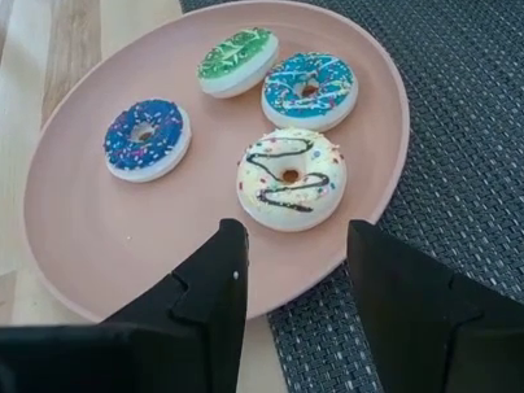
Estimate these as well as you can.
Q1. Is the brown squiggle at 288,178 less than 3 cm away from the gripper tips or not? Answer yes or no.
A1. no

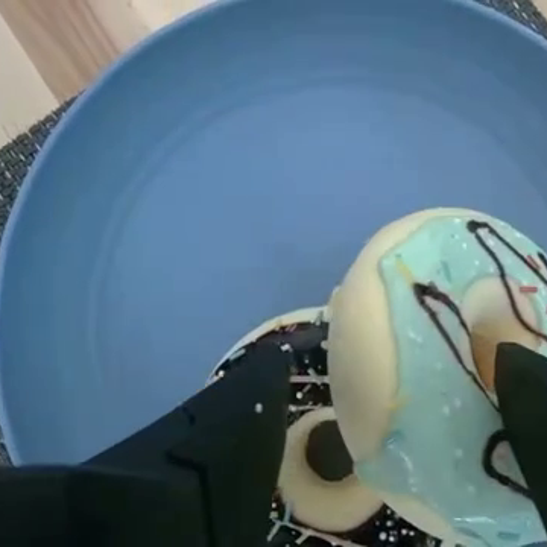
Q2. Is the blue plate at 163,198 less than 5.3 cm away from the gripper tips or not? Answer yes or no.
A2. no

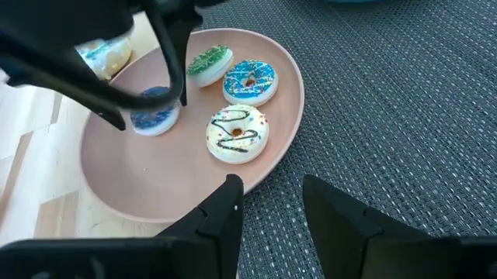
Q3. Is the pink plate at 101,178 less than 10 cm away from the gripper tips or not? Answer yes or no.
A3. no

